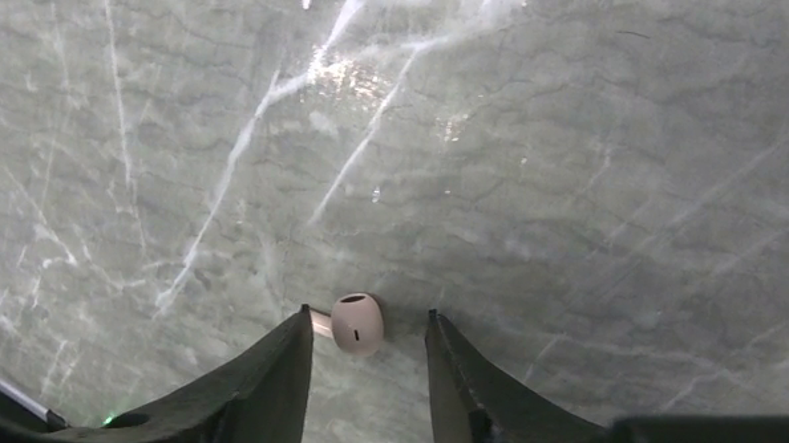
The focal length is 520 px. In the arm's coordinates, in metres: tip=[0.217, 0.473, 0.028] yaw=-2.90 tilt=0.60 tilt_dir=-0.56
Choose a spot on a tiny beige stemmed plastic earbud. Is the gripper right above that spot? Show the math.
Tiny beige stemmed plastic earbud: at (356, 322)
Spot straight below the gripper: (369, 322)
Error right in the picture ≈ -0.003 m
Error up in the picture ≈ -0.001 m
Picture right, in the arm's axes = (cos(yaw), sin(yaw)) = (cos(-2.90), sin(-2.90)) = (-0.971, -0.239)
Picture up, in the arm's axes = (-sin(yaw), cos(yaw)) = (0.239, -0.971)
Move = error right · picture right + error up · picture up = -0.003 · (-0.971, -0.239) + (-0.001) · (0.239, -0.971) = (0.003, 0.002) m
Target = tip + move = (0.217, 0.473) + (0.003, 0.002) = (0.220, 0.475) m
Distance to move = √(0.003² + 0.002²) = 0.004 m
Lined up (within 0.02 m)? 0.004 < 0.02, so yes
